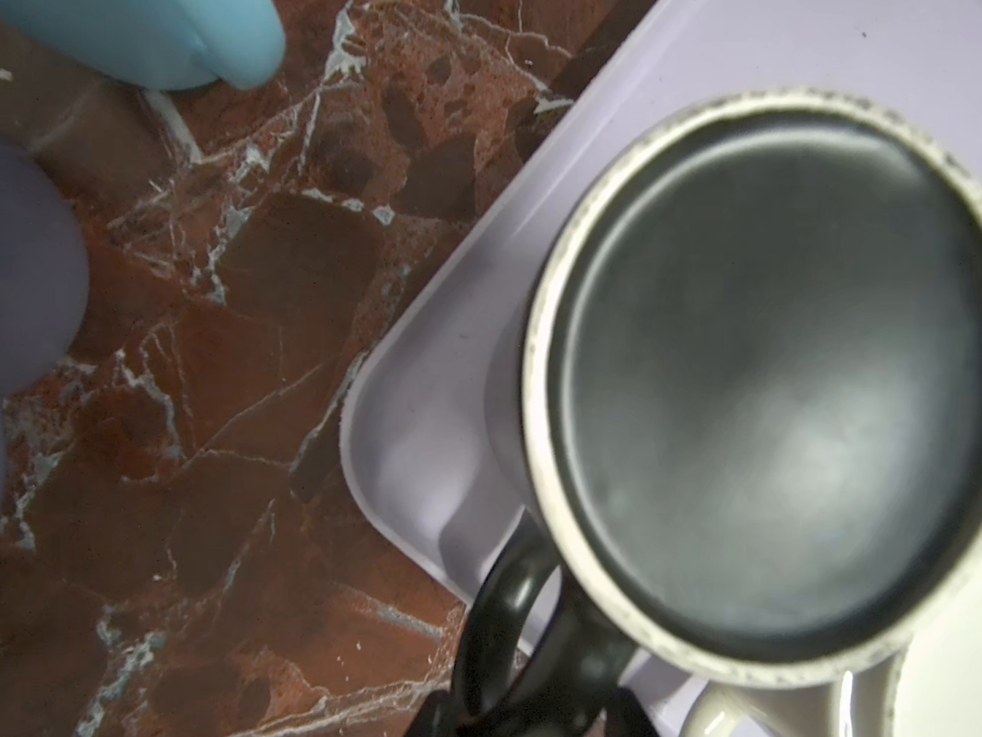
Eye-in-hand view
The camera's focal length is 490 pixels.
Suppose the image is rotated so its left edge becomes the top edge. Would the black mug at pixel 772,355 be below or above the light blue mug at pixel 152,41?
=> below
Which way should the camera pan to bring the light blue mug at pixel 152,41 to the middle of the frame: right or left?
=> left
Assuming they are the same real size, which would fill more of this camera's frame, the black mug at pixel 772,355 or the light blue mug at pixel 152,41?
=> the black mug
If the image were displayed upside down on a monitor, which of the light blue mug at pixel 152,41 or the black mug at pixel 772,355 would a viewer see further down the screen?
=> the light blue mug
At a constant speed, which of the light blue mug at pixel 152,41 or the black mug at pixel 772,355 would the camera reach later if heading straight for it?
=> the light blue mug
